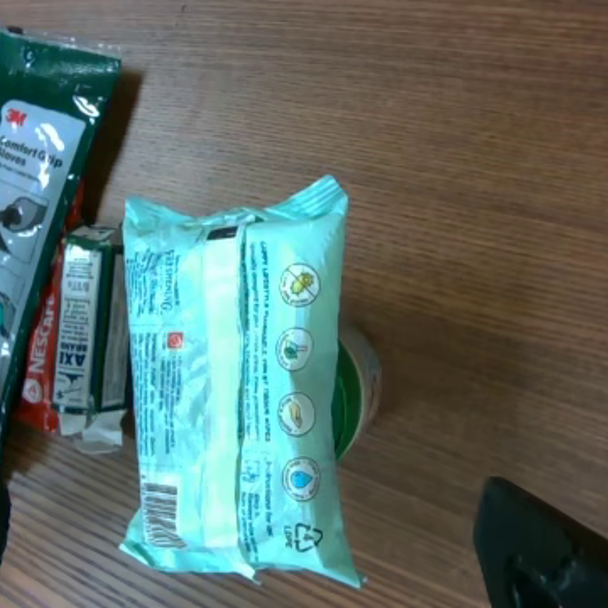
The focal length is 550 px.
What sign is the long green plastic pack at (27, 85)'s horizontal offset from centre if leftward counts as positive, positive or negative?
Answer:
Positive.
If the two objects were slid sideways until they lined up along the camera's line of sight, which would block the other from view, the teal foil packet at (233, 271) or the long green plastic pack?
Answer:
The teal foil packet.
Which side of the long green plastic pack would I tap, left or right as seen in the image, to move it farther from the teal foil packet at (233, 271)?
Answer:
Right.
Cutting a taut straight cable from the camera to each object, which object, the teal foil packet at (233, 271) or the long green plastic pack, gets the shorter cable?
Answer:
The teal foil packet.
